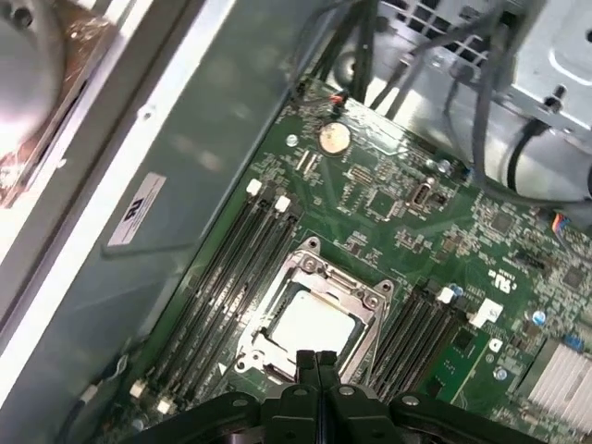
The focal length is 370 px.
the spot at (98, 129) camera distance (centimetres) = 9.5
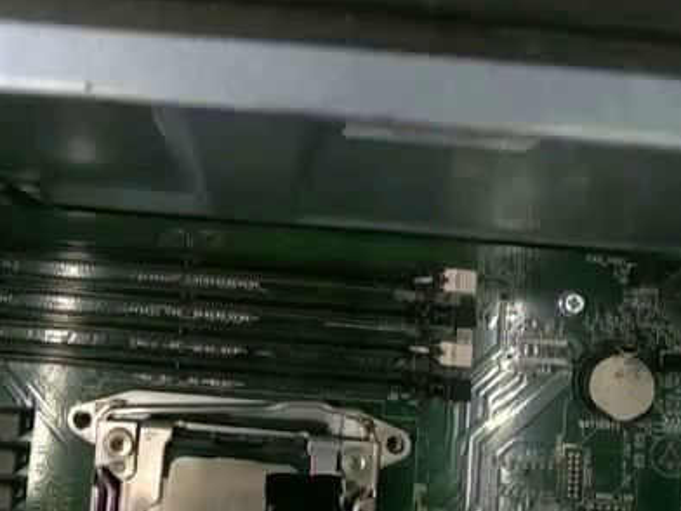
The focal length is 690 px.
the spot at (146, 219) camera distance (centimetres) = 20.6
